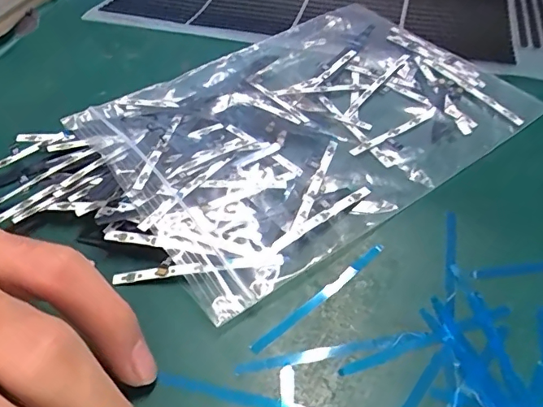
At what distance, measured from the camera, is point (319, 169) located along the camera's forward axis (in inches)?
7.90

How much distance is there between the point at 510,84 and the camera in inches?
9.97

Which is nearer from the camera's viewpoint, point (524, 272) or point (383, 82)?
point (524, 272)

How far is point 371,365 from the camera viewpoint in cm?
14.7

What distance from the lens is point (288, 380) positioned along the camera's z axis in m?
0.14

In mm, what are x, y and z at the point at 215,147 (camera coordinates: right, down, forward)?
(-24, -24, 201)

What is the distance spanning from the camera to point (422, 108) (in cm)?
23.4

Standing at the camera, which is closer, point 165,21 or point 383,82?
point 383,82

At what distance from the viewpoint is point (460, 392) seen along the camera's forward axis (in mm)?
142

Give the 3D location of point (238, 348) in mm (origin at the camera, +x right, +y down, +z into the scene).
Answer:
(-10, 45, 149)

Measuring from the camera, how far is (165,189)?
179mm

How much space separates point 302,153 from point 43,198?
0.352 ft

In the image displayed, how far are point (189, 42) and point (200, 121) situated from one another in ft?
0.28

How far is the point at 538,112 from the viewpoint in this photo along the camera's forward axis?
23.8cm

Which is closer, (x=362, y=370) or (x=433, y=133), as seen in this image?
(x=362, y=370)

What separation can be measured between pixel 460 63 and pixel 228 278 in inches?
6.99

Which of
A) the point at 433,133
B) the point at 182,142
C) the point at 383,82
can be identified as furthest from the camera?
the point at 383,82

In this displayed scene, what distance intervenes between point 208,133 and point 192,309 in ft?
0.28

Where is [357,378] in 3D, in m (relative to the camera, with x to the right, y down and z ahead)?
(0.025, 0.052, 0.144)

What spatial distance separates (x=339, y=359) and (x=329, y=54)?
175 mm

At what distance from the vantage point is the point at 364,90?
24.6cm

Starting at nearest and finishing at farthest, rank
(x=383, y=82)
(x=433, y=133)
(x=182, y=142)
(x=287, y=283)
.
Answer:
(x=287, y=283)
(x=182, y=142)
(x=433, y=133)
(x=383, y=82)
